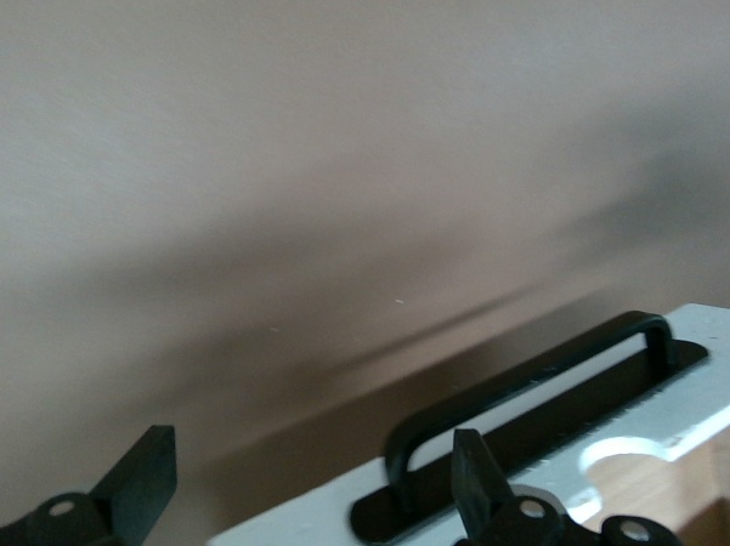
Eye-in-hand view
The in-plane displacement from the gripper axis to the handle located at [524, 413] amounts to 10.3 centimeters right and 2.4 centimeters down.
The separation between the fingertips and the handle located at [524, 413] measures 13.1 centimeters.
